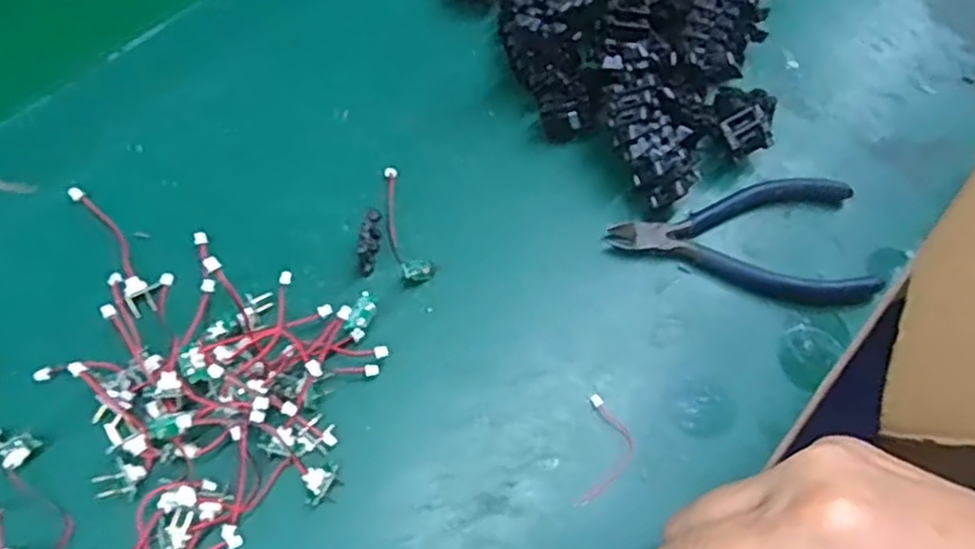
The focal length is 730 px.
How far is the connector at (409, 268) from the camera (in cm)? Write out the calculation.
Edge pixels: (383, 170), (426, 281)
Physical span across the line of sight: about 5.3 cm
Apparent span = sqrt((426 - 383)^2 + (281 - 170)^2) = 119 px
Distance from the camera = focal length * physical span / apparent span = 730 * 5.3 / 119 = 32.5 cm
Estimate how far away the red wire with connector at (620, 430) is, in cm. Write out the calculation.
Edge pixels: (596, 392), (584, 504)
Physical span across the line of sight: about 4.4 cm
Apparent span = sqrt((596 - 584)^2 + (504 - 392)^2) = 113 px
Distance from the camera = focal length * physical span / apparent span = 730 * 4.4 / 113 = 28.4 cm
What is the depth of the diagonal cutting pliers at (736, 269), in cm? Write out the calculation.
Edge pixels: (604, 237), (883, 285)
Physical span across the line of sight: about 12.9 cm
Apparent span = sqrt((883 - 604)^2 + (285 - 237)^2) = 283 px
Distance from the camera = focal length * physical span / apparent span = 730 * 12.9 / 283 = 33.3 cm
